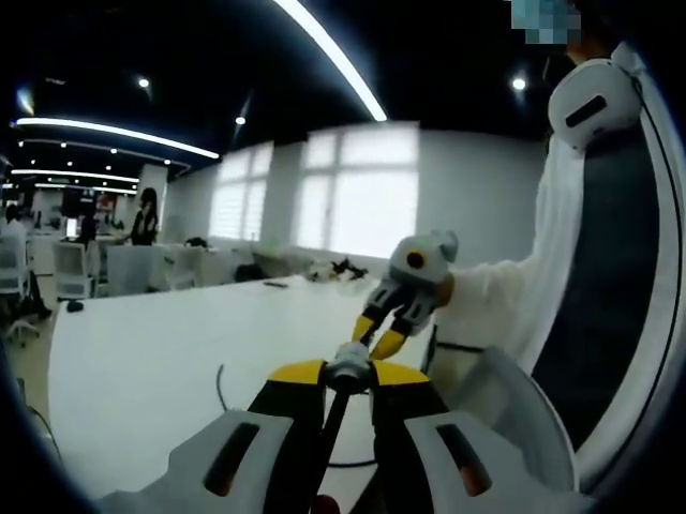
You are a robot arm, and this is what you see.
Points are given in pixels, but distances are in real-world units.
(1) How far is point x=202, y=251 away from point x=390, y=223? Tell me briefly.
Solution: The distance from point x=202, y=251 to point x=390, y=223 is 2.62 m.
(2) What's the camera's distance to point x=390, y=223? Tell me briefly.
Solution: The range from the camera to point x=390, y=223 is 2.61 m.
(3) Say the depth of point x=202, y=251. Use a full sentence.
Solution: Relative to the camera, point x=202, y=251 sits at a depth of 2.79 m.
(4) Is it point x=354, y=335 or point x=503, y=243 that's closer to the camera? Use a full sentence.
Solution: In this photo, of point x=354, y=335 and point x=503, y=243, the one closer to the camera is point x=354, y=335.
